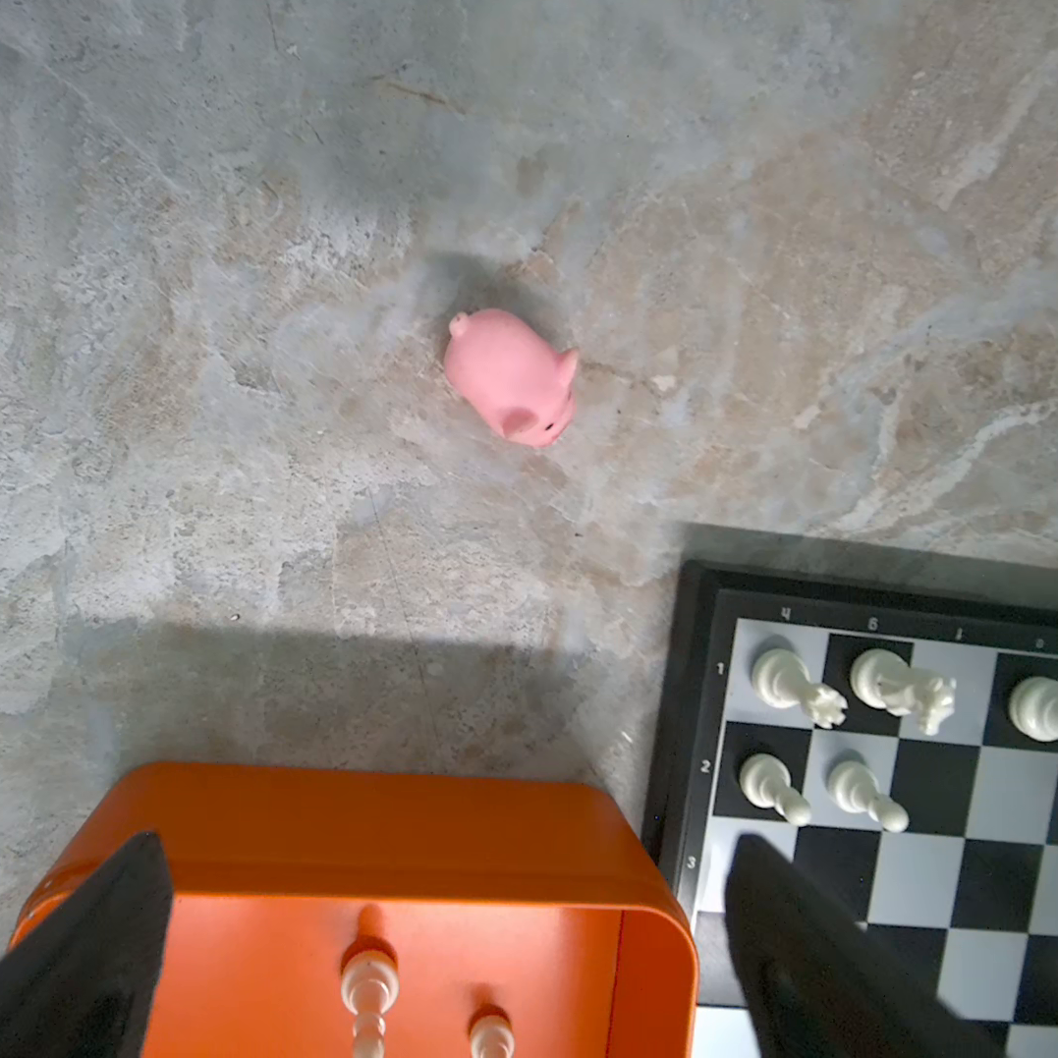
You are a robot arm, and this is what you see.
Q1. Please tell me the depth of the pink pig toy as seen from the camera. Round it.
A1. approx. 20 centimetres

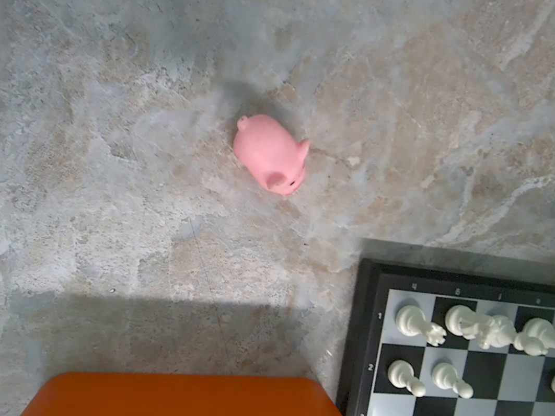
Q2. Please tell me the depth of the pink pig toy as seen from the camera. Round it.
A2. approx. 19 centimetres

